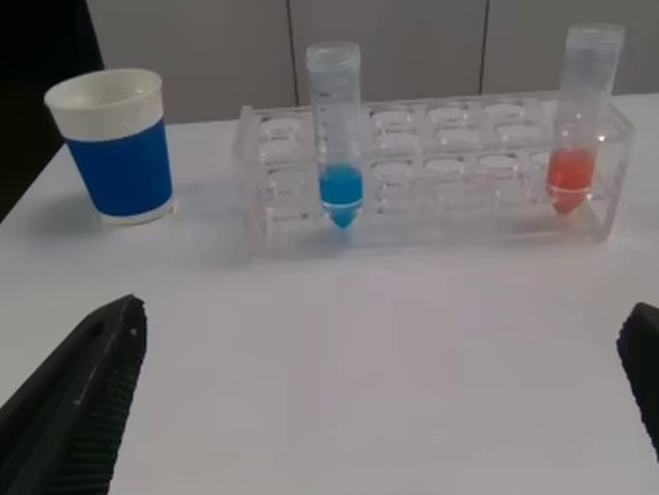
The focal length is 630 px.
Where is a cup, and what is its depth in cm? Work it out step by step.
Location: (101, 131)
Opposite edges: (101, 72), (116, 224)
Span in the image = sqrt((116 - 101)^2 + (224 - 72)^2) = 153 px
Physical span: about 10.7 cm
Depth = focal length * physical span / span in the image = 630 * 10.7 / 153 = 44.1 cm
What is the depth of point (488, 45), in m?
1.287
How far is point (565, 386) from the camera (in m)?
0.313
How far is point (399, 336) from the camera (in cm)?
34.9
